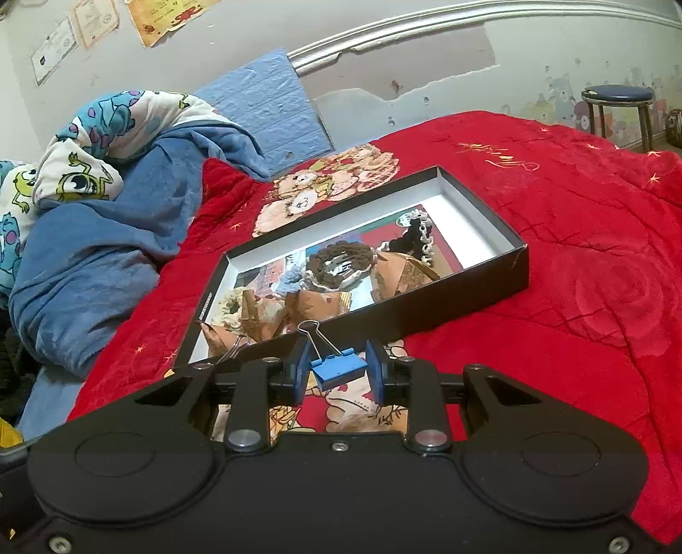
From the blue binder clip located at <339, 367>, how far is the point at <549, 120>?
About 55.5 inches.
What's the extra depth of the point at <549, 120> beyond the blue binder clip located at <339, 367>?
About 34.6 inches.
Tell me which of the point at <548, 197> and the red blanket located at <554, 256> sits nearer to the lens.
The red blanket located at <554, 256>.
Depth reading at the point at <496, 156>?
About 16.6 inches.
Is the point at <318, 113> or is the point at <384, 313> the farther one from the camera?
The point at <318, 113>.
